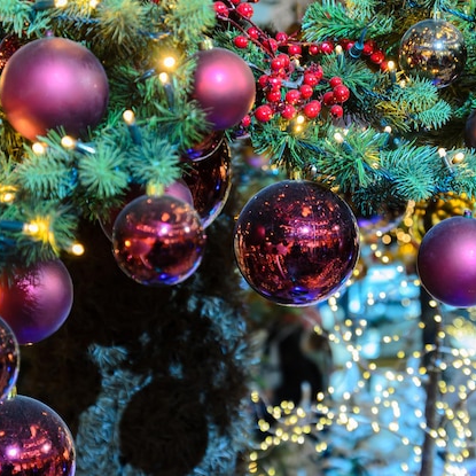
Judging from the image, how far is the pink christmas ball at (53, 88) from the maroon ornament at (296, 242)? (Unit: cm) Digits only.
22.9
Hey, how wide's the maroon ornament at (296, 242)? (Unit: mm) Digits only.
101
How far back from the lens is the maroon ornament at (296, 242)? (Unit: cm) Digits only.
94.9
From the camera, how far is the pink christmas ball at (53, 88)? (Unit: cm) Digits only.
83.9
